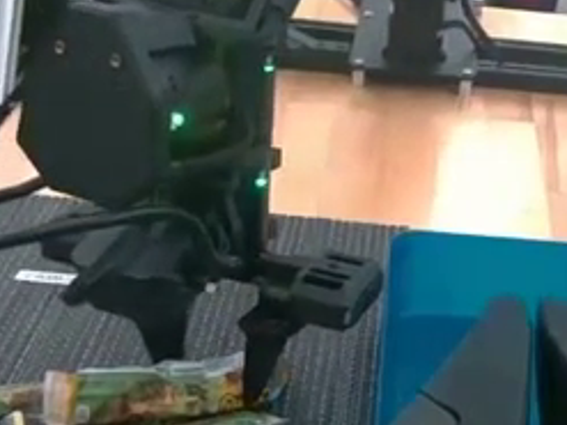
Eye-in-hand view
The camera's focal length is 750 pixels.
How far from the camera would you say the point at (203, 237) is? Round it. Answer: 35 cm.
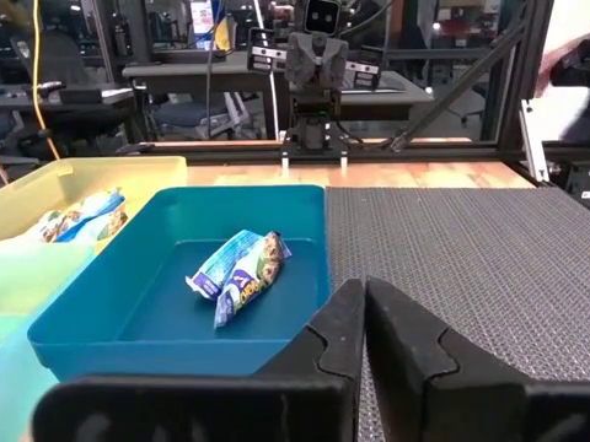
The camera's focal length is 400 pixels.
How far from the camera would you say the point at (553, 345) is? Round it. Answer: 30 cm.
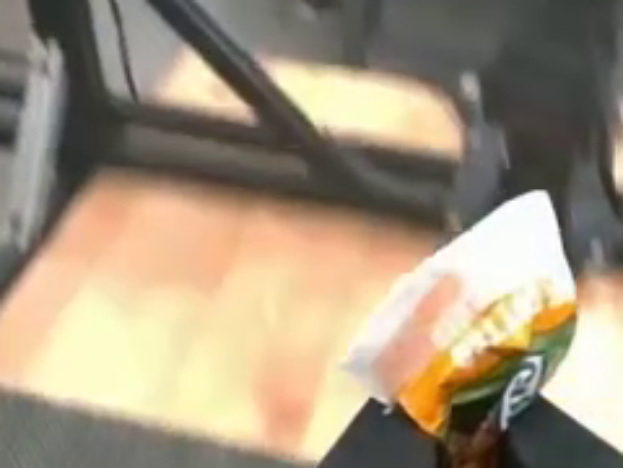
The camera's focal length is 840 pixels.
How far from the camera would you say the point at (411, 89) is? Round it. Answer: 78 cm.
